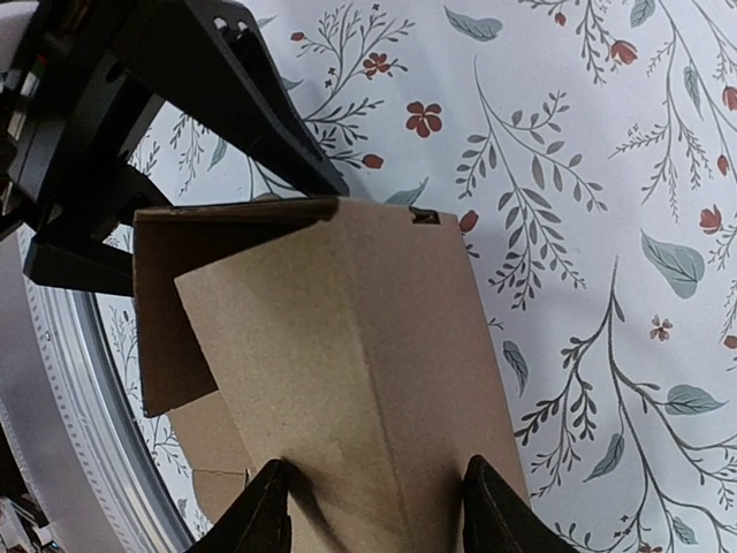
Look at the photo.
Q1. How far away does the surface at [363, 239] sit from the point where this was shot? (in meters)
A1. 0.073 meters

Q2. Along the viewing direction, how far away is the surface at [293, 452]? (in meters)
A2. 0.086 meters

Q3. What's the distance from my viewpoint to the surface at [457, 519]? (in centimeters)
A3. 8.5 centimeters

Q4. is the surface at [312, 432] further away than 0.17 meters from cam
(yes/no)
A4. no

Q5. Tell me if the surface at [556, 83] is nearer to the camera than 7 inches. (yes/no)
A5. yes

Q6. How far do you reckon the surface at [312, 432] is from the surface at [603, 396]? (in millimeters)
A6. 127 millimeters

